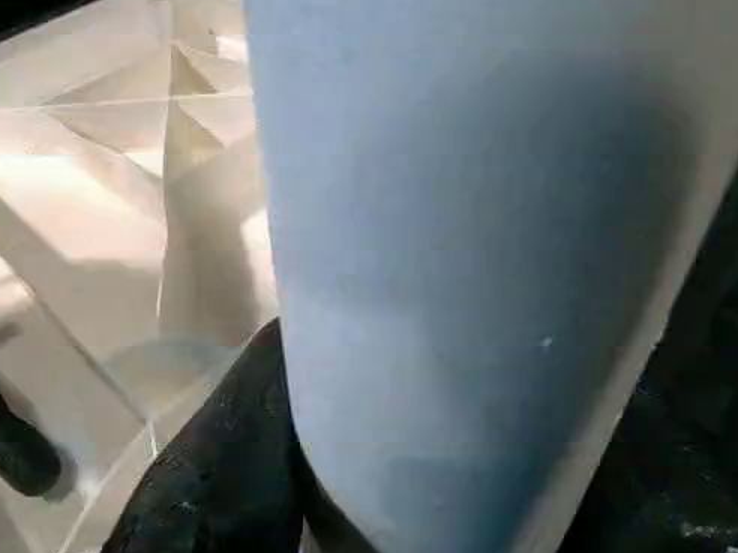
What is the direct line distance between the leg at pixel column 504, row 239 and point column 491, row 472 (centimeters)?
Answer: 2.7cm.
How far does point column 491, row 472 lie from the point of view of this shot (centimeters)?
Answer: 6.0cm.
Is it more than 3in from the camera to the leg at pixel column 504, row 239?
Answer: No.
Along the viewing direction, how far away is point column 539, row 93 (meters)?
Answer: 0.040m.
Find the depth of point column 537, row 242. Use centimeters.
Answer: 4.6cm.
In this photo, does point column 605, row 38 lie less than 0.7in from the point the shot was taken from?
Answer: No.
